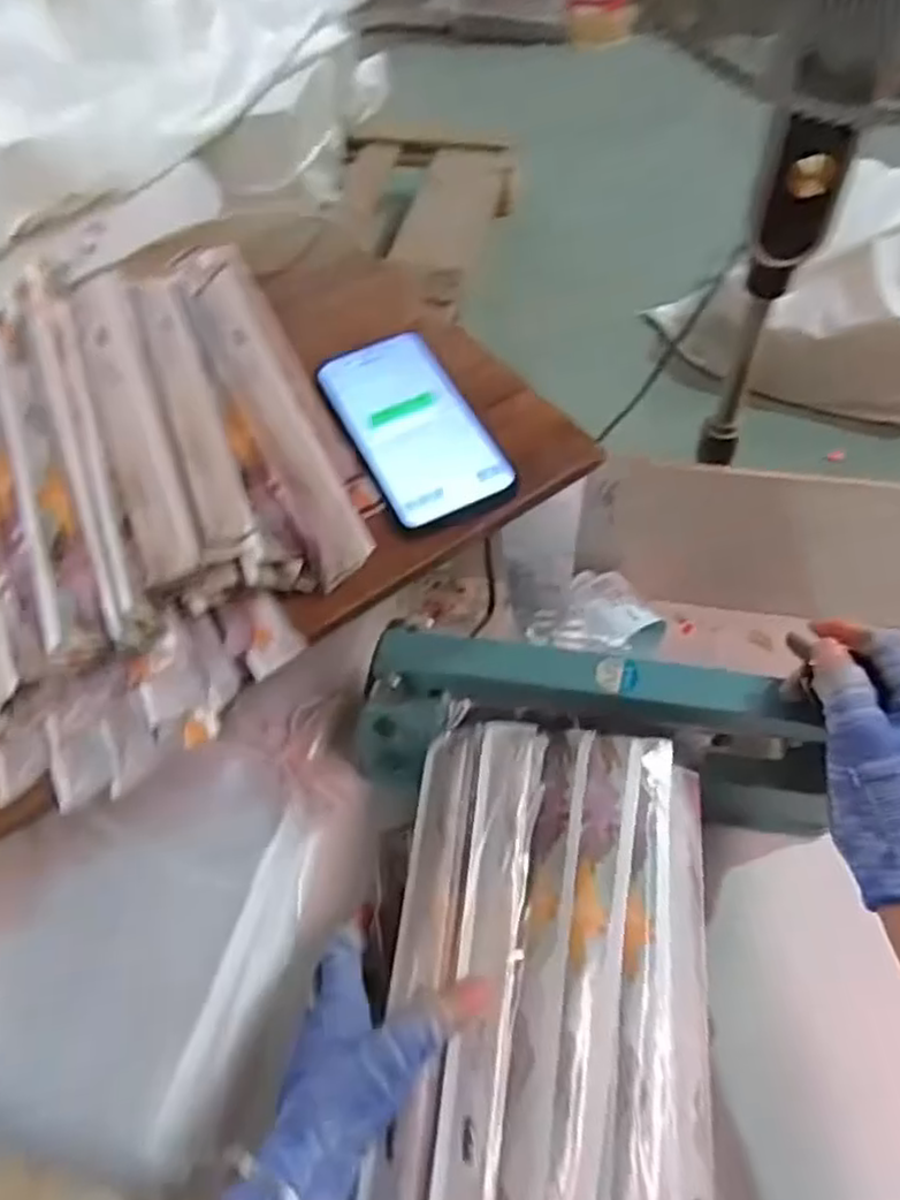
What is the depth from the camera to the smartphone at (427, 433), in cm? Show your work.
Edge pixels: (366, 345), (467, 515)
True size across the view: about 12.6 cm
Size in pixels = sqrt((467 - 366)^2 + (515 - 345)^2) = 198 px
Focal length: about 800 px
Depth = focal length * true size / size in pixels = 800 * 12.6 / 198 = 50.9 cm
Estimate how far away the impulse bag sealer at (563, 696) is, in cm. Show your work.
Edge pixels: (364, 696), (824, 762)
True size across the view: about 29.2 cm
Size in pixels = sqrt((824 - 364)^2 + (762 - 696)^2) = 465 px
Depth = focal length * true size / size in pixels = 800 * 29.2 / 465 = 50.2 cm
